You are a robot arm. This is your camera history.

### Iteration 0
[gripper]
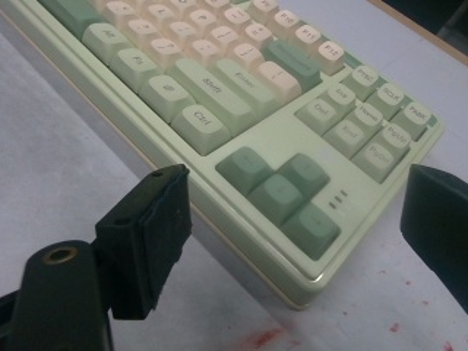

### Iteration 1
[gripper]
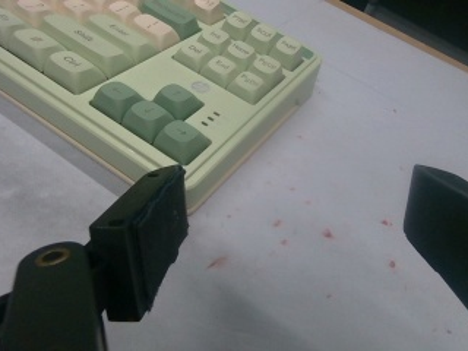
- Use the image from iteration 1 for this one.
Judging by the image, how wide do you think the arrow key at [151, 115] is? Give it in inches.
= 0.7
